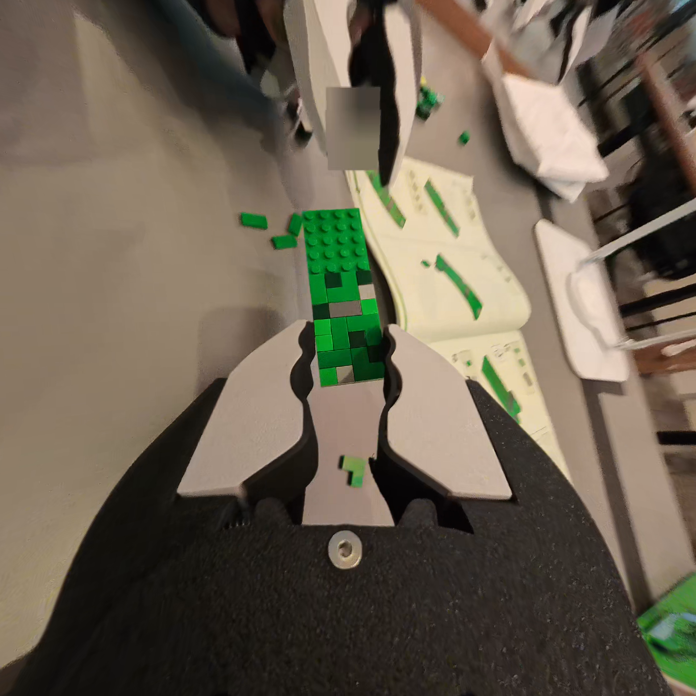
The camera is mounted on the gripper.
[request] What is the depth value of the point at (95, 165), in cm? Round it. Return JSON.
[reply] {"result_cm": 15}
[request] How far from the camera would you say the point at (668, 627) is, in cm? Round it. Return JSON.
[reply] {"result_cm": 26}
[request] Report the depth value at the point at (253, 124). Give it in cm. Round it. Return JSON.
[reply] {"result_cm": 21}
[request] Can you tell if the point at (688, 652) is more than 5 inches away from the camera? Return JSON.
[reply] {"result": true}
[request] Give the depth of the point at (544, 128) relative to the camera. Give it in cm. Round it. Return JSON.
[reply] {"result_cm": 40}
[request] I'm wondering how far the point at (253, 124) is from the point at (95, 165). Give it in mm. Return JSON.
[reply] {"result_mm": 110}
